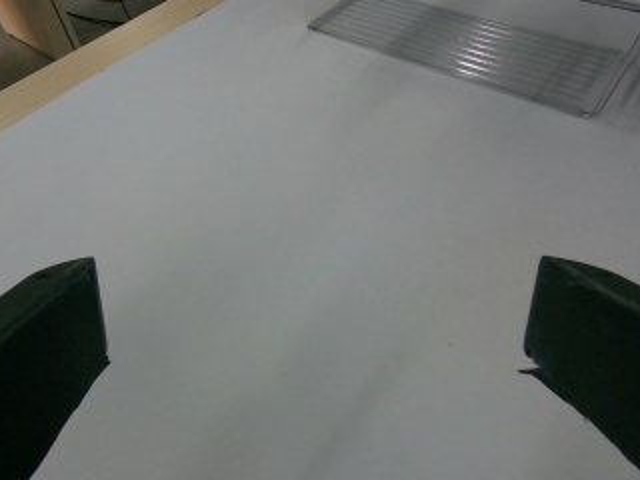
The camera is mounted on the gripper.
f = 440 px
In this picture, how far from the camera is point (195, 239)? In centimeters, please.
Roughly 25.7 cm from the viewpoint.
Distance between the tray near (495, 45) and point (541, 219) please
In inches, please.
roughly 7.6 in
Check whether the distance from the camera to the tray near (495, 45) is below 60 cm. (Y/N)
Y
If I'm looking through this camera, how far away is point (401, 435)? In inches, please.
That's 7.6 in.
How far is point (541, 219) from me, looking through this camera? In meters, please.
The camera is 0.271 m from point (541, 219).
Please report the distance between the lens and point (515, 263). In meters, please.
Depth: 0.251 m.
